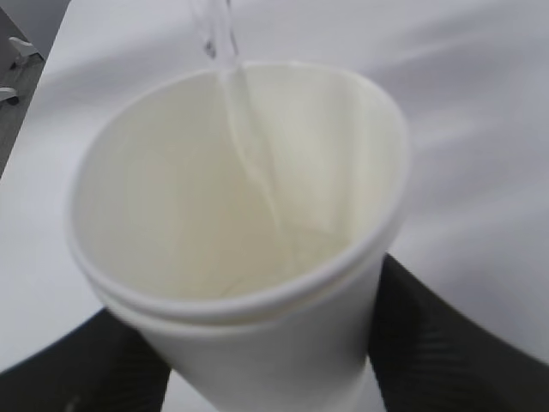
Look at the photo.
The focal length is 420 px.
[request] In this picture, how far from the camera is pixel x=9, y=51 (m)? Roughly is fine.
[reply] 2.70 metres
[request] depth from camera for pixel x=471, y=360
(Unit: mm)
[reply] 71 millimetres
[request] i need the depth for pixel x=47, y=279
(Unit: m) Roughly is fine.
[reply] 0.28 metres
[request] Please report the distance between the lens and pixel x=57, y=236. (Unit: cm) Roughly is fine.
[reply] 30 centimetres
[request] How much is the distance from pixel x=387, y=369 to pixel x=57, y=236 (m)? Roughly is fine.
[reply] 0.27 metres
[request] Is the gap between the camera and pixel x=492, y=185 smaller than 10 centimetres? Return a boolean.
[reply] false
